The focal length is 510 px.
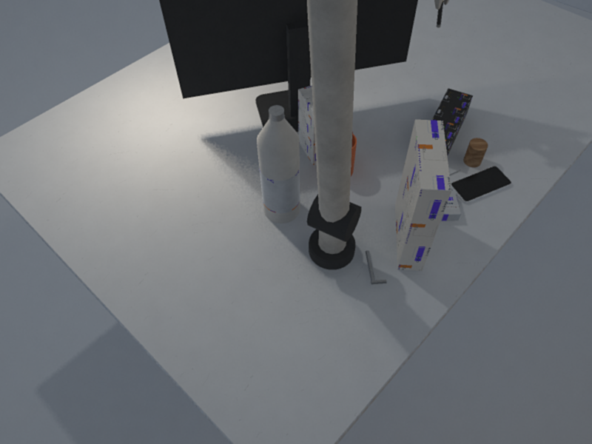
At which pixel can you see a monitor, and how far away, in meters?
(271, 45), 1.251 meters

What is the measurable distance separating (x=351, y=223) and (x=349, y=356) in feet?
0.865

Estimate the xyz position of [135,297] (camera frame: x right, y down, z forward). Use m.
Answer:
(-0.345, 0.162, 1.099)

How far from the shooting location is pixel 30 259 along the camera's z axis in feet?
7.136

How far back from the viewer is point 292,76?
1.308 meters

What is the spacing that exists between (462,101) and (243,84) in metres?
0.578

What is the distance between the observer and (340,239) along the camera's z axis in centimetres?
103.9

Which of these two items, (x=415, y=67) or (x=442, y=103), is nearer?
(x=442, y=103)

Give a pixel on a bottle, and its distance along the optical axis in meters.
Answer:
(279, 167), 1.053 meters

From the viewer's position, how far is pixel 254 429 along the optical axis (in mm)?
935

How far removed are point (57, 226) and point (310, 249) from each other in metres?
0.607

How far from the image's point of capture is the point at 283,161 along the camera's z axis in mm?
1040

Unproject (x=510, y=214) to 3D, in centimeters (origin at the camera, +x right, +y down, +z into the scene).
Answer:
(51.4, -1.9, 121.9)

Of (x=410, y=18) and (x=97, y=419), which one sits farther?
(x=97, y=419)

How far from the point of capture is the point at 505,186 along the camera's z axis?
126.1cm

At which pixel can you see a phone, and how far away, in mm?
[480,184], 1264 mm

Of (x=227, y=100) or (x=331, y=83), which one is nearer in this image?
(x=331, y=83)

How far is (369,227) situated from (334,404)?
421 mm

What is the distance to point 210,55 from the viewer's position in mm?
1233

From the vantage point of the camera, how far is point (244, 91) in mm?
1497

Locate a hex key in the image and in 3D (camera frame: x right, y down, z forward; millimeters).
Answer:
(371,271), at (166, 110, 1120)
